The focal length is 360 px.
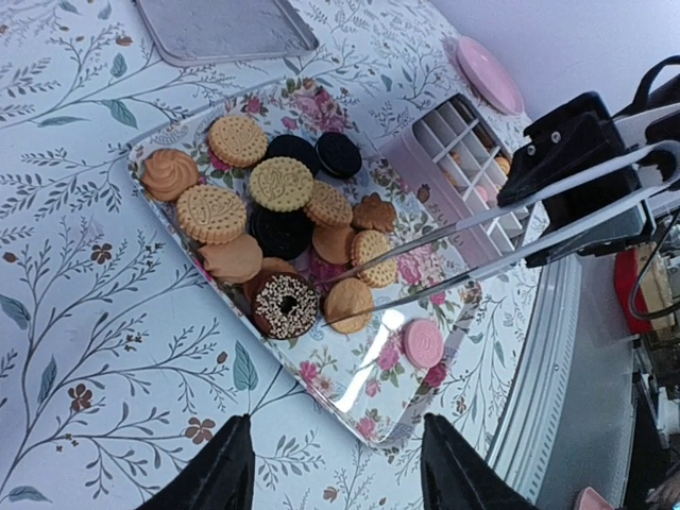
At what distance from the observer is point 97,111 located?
220mm

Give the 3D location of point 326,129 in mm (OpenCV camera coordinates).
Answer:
(-10, -117, 337)

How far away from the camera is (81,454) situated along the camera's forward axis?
0.487 ft

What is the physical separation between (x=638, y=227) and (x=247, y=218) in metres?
0.26

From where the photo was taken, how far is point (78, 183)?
0.20 m

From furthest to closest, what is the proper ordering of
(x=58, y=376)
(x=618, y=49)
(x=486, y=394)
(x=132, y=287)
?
(x=618, y=49) > (x=486, y=394) > (x=132, y=287) > (x=58, y=376)

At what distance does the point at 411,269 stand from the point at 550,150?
175 millimetres

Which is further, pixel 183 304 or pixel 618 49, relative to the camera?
pixel 618 49

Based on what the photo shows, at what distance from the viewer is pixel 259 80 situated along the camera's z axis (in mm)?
319

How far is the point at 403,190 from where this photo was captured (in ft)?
1.15

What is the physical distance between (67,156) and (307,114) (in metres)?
0.22

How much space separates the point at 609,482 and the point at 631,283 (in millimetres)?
481

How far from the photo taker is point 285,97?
324 mm

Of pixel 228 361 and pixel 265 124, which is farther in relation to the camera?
pixel 265 124

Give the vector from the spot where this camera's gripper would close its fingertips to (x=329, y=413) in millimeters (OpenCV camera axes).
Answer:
(-5, 66, 149)

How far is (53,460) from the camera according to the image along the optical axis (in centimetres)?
13.7

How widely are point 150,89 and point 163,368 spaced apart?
0.22m

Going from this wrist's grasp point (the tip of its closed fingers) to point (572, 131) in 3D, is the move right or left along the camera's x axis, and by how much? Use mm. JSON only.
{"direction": "right", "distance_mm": 132}

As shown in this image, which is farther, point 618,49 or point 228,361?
point 618,49

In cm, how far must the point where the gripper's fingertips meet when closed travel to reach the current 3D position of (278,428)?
14.8

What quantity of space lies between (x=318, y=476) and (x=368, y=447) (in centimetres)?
4.7

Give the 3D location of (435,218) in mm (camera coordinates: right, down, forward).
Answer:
(97, -31, 350)

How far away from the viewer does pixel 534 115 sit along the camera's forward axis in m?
0.77

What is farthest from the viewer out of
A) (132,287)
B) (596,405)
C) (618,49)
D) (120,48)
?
(618,49)

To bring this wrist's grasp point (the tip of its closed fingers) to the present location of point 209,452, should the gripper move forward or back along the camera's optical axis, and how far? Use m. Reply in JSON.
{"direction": "back", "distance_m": 0.023}

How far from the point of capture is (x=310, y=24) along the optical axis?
1.307ft

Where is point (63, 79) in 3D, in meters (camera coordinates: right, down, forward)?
(-0.218, -0.136, 0.210)
